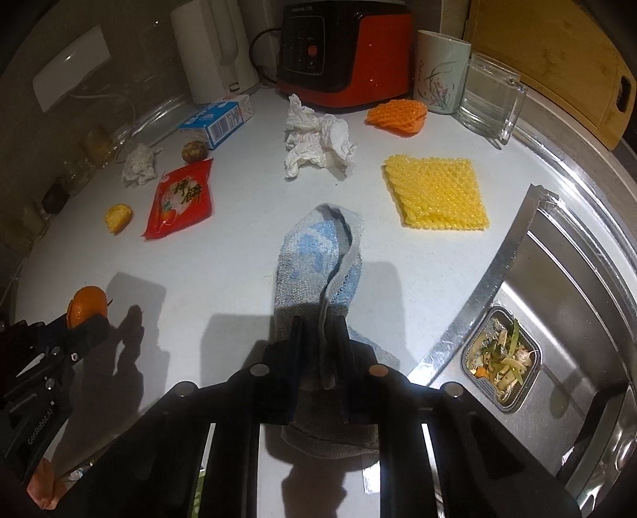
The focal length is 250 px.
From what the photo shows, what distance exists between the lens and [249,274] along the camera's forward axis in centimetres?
19.4

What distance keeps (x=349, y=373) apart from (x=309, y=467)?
0.11 meters

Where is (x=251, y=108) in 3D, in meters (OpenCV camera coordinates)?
(-0.107, -0.245, 0.328)

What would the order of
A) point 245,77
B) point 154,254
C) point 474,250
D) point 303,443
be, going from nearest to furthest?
point 303,443
point 474,250
point 154,254
point 245,77

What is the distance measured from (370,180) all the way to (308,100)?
0.633 ft

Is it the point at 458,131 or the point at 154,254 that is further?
the point at 458,131

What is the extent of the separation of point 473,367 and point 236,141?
0.50m

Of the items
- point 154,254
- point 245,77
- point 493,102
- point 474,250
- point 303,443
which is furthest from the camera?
point 245,77

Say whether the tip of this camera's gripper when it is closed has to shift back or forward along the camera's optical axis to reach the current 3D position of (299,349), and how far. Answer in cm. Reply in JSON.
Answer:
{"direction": "back", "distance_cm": 3.4}

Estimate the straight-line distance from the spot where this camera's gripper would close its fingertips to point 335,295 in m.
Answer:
0.02

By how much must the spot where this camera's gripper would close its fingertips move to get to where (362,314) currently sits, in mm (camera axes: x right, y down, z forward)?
(31, 1, 41)

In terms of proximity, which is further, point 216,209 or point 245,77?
point 245,77

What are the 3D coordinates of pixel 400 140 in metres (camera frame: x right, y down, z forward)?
(0.105, -0.153, 0.271)

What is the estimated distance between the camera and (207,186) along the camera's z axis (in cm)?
24.7

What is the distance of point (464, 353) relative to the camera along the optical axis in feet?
1.04

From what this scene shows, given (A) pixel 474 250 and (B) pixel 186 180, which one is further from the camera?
(B) pixel 186 180

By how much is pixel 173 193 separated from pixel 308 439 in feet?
0.92

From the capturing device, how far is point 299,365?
86 millimetres

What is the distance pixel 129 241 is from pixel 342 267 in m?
0.26

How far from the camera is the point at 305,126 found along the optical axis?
0.832 feet

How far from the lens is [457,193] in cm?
20.4

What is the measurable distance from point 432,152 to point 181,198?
30.3 cm

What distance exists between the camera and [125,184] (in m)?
0.30

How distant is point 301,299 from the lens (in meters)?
0.13

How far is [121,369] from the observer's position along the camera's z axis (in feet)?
0.51

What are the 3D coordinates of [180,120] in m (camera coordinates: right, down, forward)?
(-0.283, -0.293, 0.387)

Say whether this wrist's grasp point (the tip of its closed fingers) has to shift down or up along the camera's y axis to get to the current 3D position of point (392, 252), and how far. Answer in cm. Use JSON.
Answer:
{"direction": "up", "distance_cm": 4.4}
